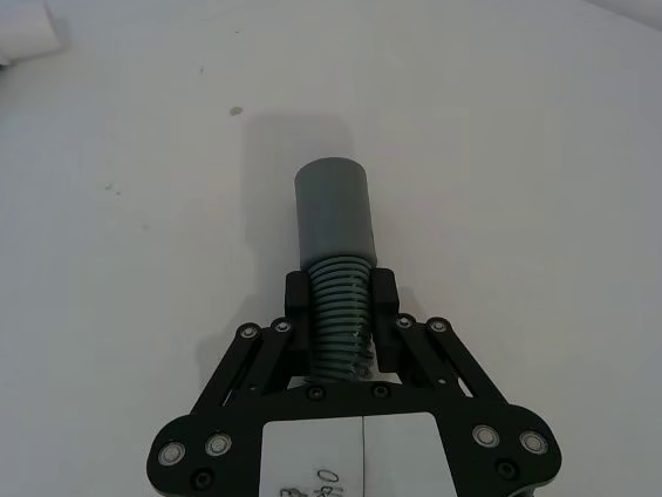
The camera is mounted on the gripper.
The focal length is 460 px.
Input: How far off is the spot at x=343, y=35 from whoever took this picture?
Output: 24.4 centimeters.
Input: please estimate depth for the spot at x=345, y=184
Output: 18.3 centimeters.
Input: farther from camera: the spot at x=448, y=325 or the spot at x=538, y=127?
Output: The spot at x=538, y=127.
